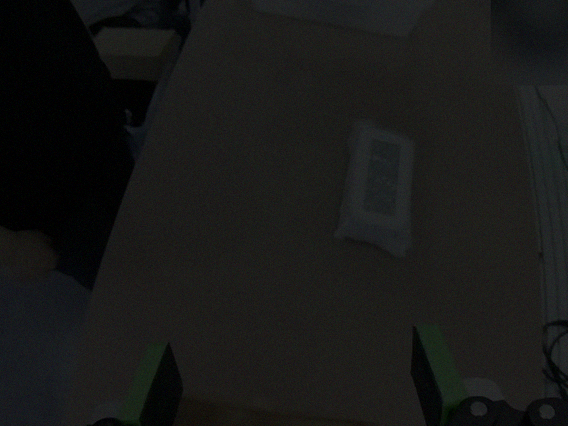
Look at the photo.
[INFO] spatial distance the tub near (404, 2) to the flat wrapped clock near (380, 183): 0.337 m
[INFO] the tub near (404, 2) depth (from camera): 0.634 m
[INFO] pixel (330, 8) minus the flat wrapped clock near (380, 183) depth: 0.159 m
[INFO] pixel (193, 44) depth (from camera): 0.685 m
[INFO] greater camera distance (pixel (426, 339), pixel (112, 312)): Pixel (112, 312)
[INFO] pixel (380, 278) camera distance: 0.530 m
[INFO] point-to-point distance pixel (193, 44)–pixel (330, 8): 0.243 m
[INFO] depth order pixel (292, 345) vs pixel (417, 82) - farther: Pixel (417, 82)
